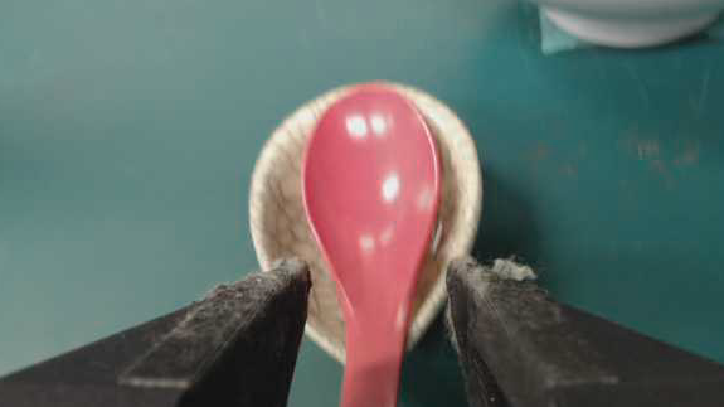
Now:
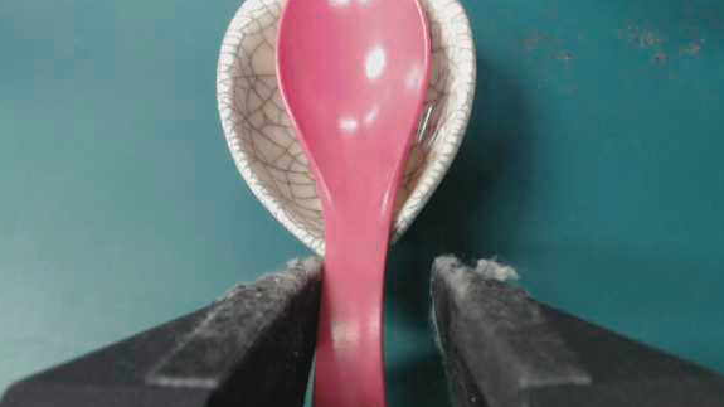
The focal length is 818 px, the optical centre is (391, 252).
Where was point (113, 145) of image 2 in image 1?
[159, 265]
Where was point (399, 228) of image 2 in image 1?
[413, 334]
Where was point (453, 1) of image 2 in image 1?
[461, 128]
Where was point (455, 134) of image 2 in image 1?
[463, 246]
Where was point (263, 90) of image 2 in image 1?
[292, 211]
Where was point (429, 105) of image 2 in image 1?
[441, 219]
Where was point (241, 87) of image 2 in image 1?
[271, 209]
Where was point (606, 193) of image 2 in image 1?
[610, 294]
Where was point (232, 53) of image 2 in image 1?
[263, 180]
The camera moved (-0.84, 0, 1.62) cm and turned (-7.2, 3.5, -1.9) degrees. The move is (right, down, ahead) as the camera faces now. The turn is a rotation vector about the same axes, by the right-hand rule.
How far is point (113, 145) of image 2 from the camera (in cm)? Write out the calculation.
Match in image 1: (159, 265)
Lens distortion: small
Corrected for the turn = (159, 265) rotated by (7.2, -3.5, 1.9) degrees = (104, 152)
Shift in x = 104 − 113 = -9 px, too small to triangulate
Depth by eye ≈ 22.1 cm
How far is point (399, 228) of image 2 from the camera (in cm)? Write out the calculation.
Match in image 1: (413, 334)
Lens distortion: small
Corrected for the turn = (413, 334) rotated by (7.2, -3.5, 1.9) degrees = (362, 231)
Shift in x = 362 − 399 = -37 px
Pixels from centre = 362 − 391 = -29 px
Depth = (focal length × move right − pixels from centre × move ahead) / shift = (818 × (-0.84) − (-29) × 1.62) / (-37) = (-687.12 − (-46.98)) / (-37) = -640.14 / (-37) = 17.3 cm
